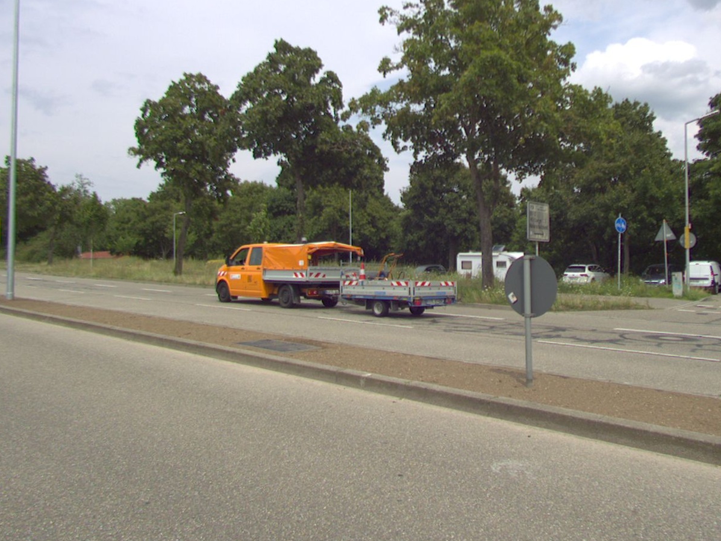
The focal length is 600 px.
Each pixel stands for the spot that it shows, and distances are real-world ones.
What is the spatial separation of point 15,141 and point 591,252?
37797 mm

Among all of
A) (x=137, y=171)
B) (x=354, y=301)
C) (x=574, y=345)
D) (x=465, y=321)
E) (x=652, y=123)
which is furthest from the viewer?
(x=652, y=123)

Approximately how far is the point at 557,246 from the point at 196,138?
2871 cm

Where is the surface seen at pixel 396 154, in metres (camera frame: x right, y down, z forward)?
(1.33, -4.15, 21.89)

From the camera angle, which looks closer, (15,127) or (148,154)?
(15,127)

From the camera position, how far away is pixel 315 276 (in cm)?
1667

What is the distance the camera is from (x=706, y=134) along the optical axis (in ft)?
116

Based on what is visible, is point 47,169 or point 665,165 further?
point 47,169

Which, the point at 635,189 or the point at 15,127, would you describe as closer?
the point at 15,127

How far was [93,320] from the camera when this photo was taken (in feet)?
41.8

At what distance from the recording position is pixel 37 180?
5415 centimetres

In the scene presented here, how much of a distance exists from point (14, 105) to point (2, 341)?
9.65m

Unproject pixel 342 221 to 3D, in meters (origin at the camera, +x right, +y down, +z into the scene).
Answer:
(-1.67, -4.66, 58.30)

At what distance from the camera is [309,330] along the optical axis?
40.0ft

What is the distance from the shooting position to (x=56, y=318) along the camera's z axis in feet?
42.9

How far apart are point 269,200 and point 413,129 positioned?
44.4m

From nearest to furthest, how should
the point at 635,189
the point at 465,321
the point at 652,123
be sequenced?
the point at 465,321, the point at 635,189, the point at 652,123

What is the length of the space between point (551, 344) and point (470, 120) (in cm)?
1321

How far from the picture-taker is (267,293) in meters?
18.4

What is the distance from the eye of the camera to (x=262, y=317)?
50.8 ft

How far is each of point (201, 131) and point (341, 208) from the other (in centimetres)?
2178

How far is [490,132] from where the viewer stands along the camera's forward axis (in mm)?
21881

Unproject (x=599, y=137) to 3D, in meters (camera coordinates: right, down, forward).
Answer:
(7.66, -4.16, 18.56)
